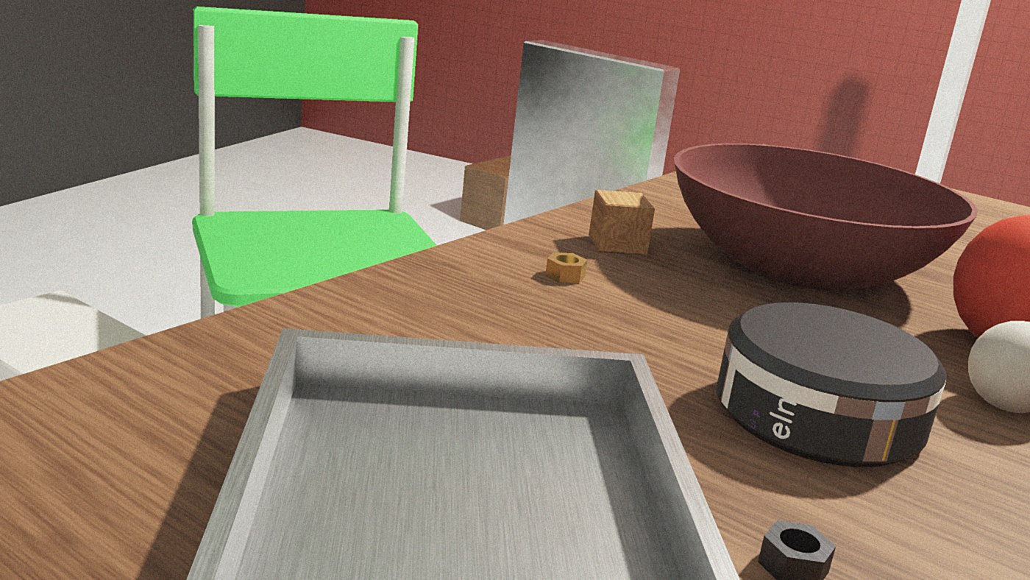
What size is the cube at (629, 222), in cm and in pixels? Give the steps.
Actual size ≈ 3.6 cm
Opposite edges: (590, 219), (651, 225)
Size in the image = √((651 - 590)² + (225 - 219)²) = 61 px
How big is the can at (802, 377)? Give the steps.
Actual size ≈ 8.1 cm
Opposite edges: (722, 358), (936, 411)
Size in the image = √((936 - 722)² + (411 - 358)²) = 220 px
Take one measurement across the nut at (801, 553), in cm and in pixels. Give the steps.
Actual size ≈ 2.1 cm
Opposite edges: (761, 547), (832, 558)
Size in the image = √((832 - 761)² + (558 - 547)²) = 72 px
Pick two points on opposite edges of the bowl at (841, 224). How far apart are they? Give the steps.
Actual size ≈ 14.3 cm
Opposite edges: (683, 198), (953, 243)
Size in the image = √((953 - 683)² + (243 - 198)²) = 274 px
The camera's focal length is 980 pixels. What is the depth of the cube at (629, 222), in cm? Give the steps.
Distance = focal length × actual size / size in the image = 980 × 3.6 / 61 = 57.8 cm
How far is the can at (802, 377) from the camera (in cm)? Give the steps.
Distance = focal length × actual size / size in the image = 980 × 8.1 / 220 = 36.1 cm
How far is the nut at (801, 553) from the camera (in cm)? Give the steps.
Distance = focal length × actual size / size in the image = 980 × 2.1 / 72 = 28.6 cm
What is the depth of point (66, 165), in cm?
337.9
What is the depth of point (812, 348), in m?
0.382
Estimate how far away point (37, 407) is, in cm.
34.6
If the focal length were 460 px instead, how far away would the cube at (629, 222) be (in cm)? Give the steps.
Distance = focal length × actual size / size in the image = 460 × 3.6 / 61 = 27.1 cm
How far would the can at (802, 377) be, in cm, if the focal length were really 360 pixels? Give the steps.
Distance = focal length × actual size / size in the image = 360 × 8.1 / 220 = 13.3 cm
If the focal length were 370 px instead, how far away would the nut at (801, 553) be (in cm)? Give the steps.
Distance = focal length × actual size / size in the image = 370 × 2.1 / 72 = 10.8 cm
